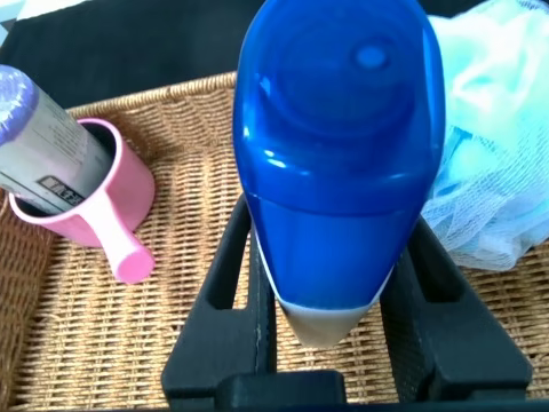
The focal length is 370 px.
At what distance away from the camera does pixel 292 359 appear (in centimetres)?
22.2

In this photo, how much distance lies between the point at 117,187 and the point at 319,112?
227mm

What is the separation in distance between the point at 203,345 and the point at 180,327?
183mm

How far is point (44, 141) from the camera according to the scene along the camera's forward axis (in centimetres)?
22.1

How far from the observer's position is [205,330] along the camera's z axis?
78 millimetres

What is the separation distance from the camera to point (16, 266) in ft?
0.873

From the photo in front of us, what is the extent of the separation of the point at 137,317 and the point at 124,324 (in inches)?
0.41

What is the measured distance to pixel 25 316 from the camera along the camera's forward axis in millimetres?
267

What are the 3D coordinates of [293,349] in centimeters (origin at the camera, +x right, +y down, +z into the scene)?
(1.2, 8.7, 22.4)

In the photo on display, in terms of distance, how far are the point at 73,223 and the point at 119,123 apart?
3.36 inches

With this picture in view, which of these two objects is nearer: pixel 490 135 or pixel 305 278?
pixel 305 278

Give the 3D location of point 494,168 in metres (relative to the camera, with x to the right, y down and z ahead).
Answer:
(0.091, -0.015, 0.148)

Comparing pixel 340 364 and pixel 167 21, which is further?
pixel 167 21

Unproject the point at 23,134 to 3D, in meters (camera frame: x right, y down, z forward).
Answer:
(-0.140, -0.040, 0.210)

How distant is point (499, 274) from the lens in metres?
0.217

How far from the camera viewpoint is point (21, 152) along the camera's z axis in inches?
8.40

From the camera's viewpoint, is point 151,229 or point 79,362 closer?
point 79,362

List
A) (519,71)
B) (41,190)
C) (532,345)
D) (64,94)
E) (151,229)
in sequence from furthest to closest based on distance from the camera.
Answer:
(64,94), (151,229), (41,190), (532,345), (519,71)

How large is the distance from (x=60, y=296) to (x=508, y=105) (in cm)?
30.6

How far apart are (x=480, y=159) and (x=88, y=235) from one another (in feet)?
0.813

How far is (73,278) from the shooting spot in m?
0.283

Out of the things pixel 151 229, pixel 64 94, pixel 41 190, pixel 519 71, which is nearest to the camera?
pixel 519 71

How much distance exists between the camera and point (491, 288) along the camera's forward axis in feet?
0.705
